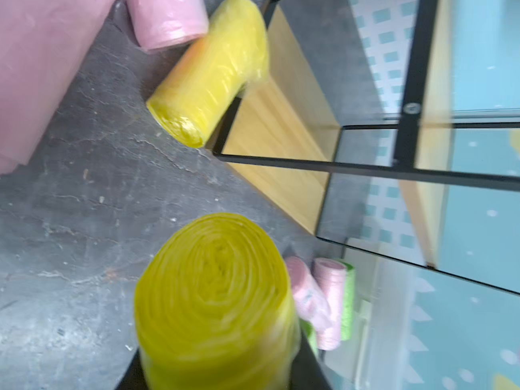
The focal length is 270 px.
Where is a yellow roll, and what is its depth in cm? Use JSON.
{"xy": [214, 304], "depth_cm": 6.5}
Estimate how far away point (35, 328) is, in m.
0.17
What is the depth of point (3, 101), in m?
0.12
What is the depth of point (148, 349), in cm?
6.0
